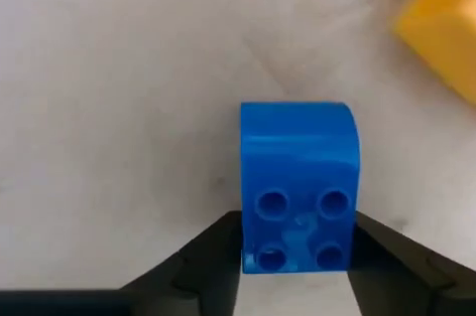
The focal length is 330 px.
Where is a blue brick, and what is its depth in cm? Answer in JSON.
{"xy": [301, 149], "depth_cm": 8.1}
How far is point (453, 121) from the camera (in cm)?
10.9
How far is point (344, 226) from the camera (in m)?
0.09
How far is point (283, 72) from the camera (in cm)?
9.7
